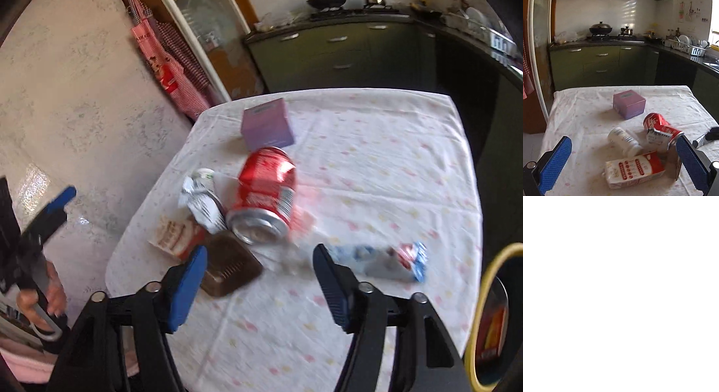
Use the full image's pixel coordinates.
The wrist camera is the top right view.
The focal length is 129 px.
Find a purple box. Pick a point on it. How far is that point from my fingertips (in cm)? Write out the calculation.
Where the fingertips would meet: at (621, 136), depth ≈ 13.1 cm
Purple box: at (629, 104), depth ≈ 38.4 cm
Ahead = object depth - fingertip depth = 38.4 - 13.1 = 25.3 cm
Right of the fingertips ≈ 2.4 cm
Down from the fingertips ≈ -3.0 cm
Total distance = √(ahead² + right² + down²) = √(25.3² + 2.4² + (-3.0)²) = 25.6 cm
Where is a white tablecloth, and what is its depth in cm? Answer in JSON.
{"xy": [586, 115], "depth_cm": 40.6}
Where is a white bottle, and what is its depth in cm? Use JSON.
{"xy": [624, 141], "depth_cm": 27.4}
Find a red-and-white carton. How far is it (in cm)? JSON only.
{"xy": [635, 171], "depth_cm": 22.4}
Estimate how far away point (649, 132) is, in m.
0.26
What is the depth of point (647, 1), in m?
1.71
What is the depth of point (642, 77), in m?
1.86
